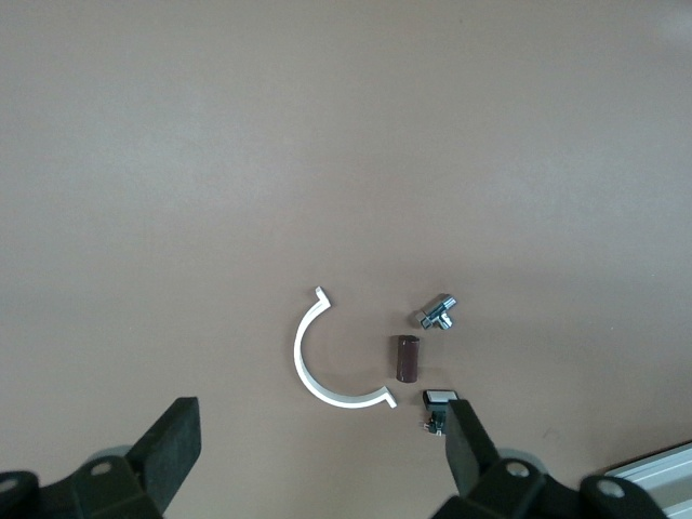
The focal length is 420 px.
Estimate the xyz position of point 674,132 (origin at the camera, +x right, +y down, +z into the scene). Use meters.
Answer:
(0.455, -0.184, 0.582)

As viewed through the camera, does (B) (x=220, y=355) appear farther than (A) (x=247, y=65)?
Yes

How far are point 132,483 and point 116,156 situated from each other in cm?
55.0

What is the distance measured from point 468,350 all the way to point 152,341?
1.469 feet

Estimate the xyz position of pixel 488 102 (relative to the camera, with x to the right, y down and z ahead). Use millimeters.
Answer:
(187, -219, 563)

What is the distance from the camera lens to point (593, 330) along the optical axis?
0.614m

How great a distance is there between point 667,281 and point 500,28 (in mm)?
436

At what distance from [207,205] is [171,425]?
47.1 cm

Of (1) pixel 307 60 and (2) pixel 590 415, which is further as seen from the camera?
(2) pixel 590 415

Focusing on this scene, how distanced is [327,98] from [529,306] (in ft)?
1.330

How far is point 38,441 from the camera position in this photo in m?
0.590

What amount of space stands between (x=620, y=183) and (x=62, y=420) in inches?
33.76

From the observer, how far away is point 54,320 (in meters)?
0.569

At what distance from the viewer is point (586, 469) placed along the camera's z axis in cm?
64.4

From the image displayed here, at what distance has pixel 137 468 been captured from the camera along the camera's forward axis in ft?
0.368

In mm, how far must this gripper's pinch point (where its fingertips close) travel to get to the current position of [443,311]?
439

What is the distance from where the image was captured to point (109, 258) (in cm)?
56.3

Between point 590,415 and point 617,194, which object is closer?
point 617,194

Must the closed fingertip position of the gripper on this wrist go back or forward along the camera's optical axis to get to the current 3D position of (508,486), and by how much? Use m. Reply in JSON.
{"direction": "back", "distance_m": 0.065}

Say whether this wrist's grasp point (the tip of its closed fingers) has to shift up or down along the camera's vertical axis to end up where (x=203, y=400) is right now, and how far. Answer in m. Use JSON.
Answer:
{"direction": "down", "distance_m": 0.133}

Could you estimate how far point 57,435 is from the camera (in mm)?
590

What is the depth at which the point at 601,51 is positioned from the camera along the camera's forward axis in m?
0.562

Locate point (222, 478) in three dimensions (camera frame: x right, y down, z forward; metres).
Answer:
(-0.187, 0.315, 0.612)

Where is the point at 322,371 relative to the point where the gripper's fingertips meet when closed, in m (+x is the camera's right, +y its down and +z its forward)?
(-0.028, 0.091, 0.435)

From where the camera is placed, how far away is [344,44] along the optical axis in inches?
21.38
